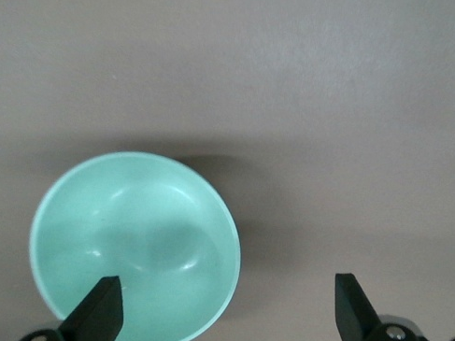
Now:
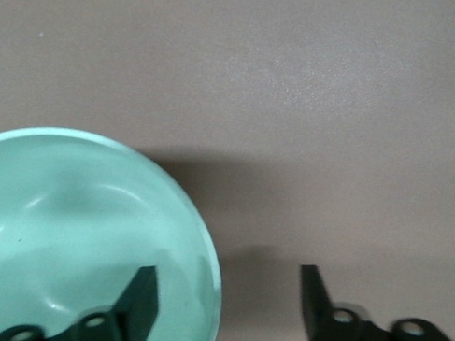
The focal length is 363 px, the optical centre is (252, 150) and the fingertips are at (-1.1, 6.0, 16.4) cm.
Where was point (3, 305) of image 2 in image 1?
[96, 261]
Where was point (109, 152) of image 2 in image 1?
[165, 166]
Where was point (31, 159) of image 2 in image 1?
[115, 168]
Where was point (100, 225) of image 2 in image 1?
[156, 210]
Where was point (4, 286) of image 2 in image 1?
[96, 249]
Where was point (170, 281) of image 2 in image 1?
[204, 248]
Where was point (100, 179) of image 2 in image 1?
[157, 181]
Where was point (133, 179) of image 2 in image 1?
[180, 181]
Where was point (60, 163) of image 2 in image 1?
[132, 171]
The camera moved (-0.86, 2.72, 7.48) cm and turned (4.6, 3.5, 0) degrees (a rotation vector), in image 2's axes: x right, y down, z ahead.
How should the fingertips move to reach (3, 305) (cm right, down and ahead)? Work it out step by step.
In image 1: (96, 261)
Lens distortion: small
Corrected for the turn = (96, 261) rotated by (-4.6, -3.5, 0) degrees = (64, 298)
Shift in x = 64 - 3 = 61 px
Pixels from centre = 64 - 252 = -188 px
Depth = (focal length · move right - pixels from centre · move ahead) / shift = (363 · (-0.86) - (-188) · 7.48) / 61 = (-312.18 - (-1406.24)) / 61 = 1094.06 / 61 = 17.9 cm
Right of the camera ≈ -12.4 cm
Down from the camera ≈ 7.8 cm
From the fingertips = (right, down, depth) - fingertips = (-12.4, 7.8, 17.9) - (-1.1, 6.0, 16.4) = (-11.3, 1.8, 1.5) cm
Between the fingers? no
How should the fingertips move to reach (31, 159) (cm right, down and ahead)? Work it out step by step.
In image 1: (115, 168)
Lens distortion: small
Corrected for the turn = (115, 168) rotated by (-4.6, -3.5, 0) degrees = (88, 198)
Shift in x = 88 - 31 = 57 px
Pixels from centre = 88 - 252 = -164 px
Depth = (focal length · move right - pixels from centre · move ahead) / shift = (363 · (-0.86) - (-164) · 7.48) / 57 = (-312.18 - (-1226.72)) / 57 = 914.54 / 57 = 16.0 cm
Right of the camera = (x - centre x) · depth / focal length = (31 - 252) · 16.0 / 363 = -9.7 cm
Down from the camera = (y - centre y) · depth / focal length = (159 - 150) · 16.0 / 363 = 0.4 cm
From the fingertips = (right, down, depth) - fingertips = (-9.7, 0.4, 16.0) - (-1.1, 6.0, 16.4) = (-8.6, -5.6, -0.4) cm
Between the fingers? no
